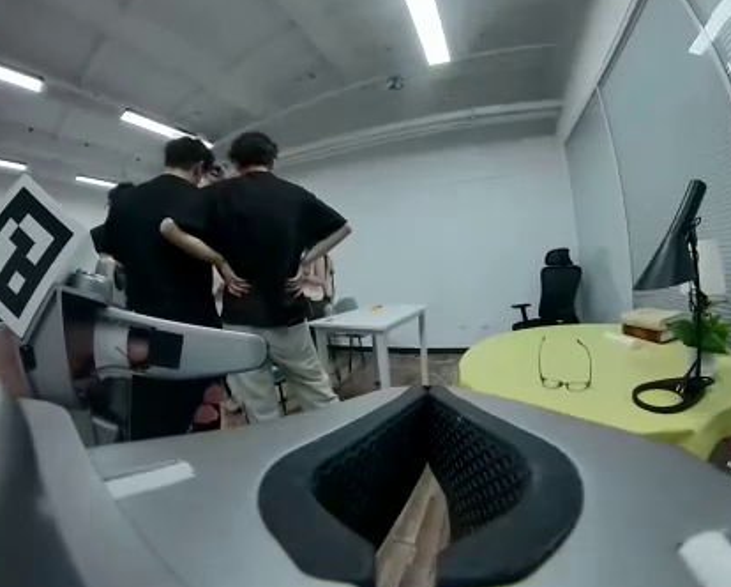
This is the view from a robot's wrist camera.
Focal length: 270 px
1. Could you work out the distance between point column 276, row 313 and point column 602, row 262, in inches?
92.4 inches.
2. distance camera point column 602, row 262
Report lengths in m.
1.620 meters.
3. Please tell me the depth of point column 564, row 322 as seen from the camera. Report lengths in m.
2.129 meters.
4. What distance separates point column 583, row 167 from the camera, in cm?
170.2 centimeters.
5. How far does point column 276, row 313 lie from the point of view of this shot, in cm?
114.3 centimeters.
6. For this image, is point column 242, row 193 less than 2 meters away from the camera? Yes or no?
Yes.
